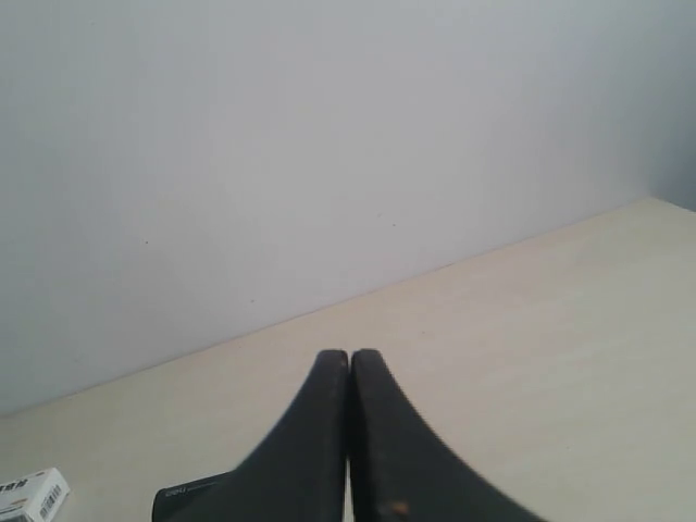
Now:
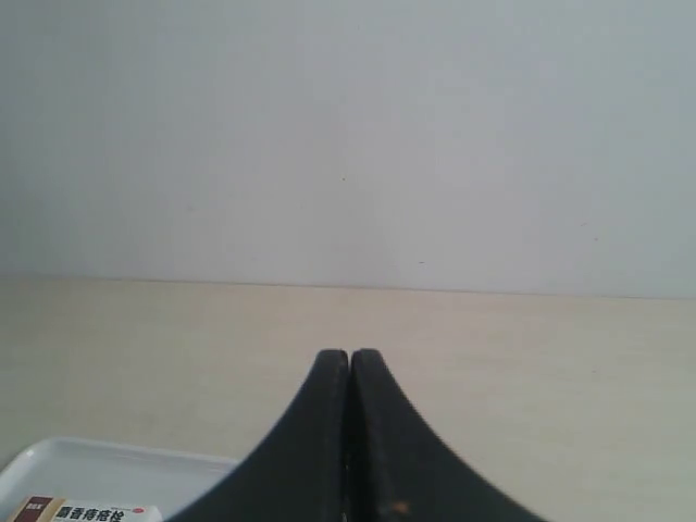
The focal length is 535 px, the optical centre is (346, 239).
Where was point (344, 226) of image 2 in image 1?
[161, 289]
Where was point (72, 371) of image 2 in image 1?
out of view
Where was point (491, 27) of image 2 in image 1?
[229, 59]
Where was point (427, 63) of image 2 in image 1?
[185, 104]
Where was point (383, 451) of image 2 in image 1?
on the gripper
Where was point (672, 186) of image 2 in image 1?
[431, 157]
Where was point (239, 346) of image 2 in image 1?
[72, 451]
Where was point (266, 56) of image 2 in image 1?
[22, 137]
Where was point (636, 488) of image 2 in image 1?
[478, 406]
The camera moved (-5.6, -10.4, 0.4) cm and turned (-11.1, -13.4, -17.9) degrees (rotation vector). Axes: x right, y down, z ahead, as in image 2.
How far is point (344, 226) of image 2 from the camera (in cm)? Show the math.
Match in image 1: (161, 289)
Lens distortion: small
Without the rotation = (161, 289) rotated by (11.1, 13.4, 17.9) degrees = (300, 148)
Disparity in y = 148 - 226 = -78 px
Pixels from centre = 148 - 239 = -91 px
Depth = (focal length × move down - pixels from centre × move ahead) / disparity = (535 × (-10.4) - (-91) × 0.4) / (-78) = (-5564 - (-36.4)) / (-78) = -5527.6 / (-78) = 70.9 cm
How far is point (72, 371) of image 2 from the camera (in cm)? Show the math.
Match in image 1: out of view, so can't triangulate
Depth ≈ 65.8 cm
